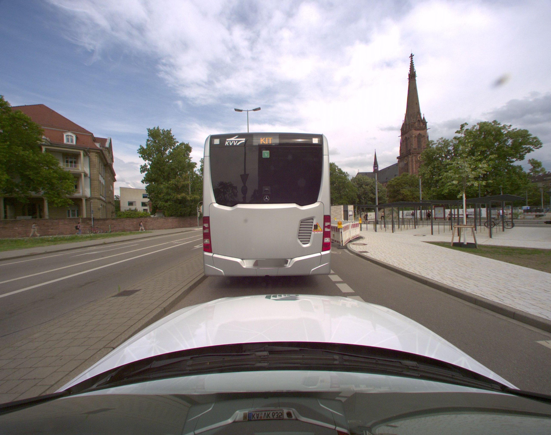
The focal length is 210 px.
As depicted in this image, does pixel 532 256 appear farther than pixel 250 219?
Yes

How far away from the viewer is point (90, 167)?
3882 centimetres

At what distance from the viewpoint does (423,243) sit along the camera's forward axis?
10699mm

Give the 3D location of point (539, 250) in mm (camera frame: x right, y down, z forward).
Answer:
(11427, 1477, 9041)

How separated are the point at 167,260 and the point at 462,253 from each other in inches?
443

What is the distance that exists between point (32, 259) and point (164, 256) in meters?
7.60

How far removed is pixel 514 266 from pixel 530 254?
4.77 metres

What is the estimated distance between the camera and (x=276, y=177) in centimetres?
395

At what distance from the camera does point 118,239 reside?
64.6ft

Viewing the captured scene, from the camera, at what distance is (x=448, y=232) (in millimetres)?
15883

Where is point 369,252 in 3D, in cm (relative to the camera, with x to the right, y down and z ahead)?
(350, 138, 800)

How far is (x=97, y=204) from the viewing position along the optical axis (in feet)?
129

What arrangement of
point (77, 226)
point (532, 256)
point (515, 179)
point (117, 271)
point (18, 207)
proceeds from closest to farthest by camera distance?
point (117, 271) < point (532, 256) < point (77, 226) < point (18, 207) < point (515, 179)

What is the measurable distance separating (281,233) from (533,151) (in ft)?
200

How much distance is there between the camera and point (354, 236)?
12553 millimetres

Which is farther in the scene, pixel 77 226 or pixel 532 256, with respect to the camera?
pixel 77 226

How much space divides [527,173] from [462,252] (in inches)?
2148

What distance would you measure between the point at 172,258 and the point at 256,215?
619cm

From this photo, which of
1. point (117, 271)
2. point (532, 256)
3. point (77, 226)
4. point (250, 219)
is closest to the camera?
point (250, 219)

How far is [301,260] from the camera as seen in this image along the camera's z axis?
3.90 m

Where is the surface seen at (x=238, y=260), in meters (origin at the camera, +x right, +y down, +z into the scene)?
(-0.78, 0.82, 3.90)

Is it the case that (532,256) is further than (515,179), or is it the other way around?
(515,179)

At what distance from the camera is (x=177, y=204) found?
41152 millimetres
